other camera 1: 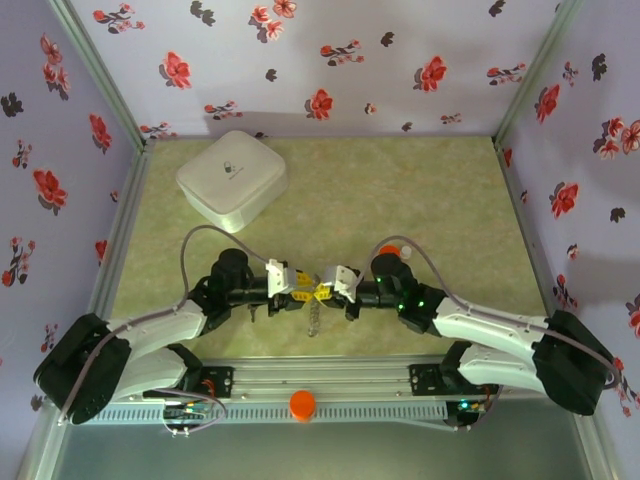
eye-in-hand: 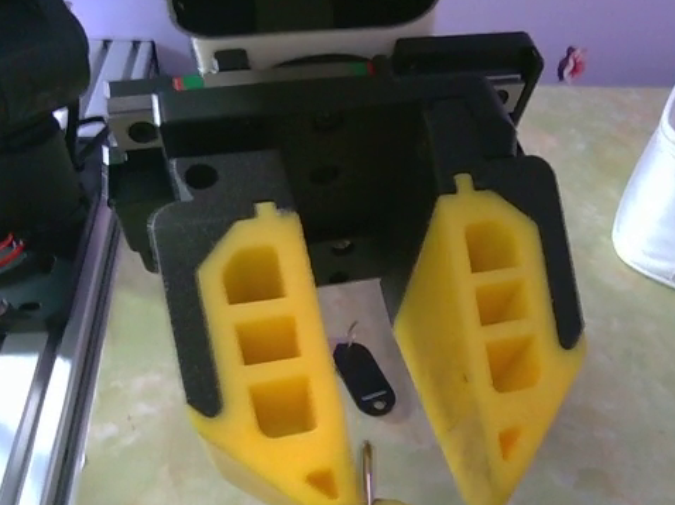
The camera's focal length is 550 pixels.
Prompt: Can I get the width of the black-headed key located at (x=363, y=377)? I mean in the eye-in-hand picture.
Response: Around 0.021 metres, I'd say.

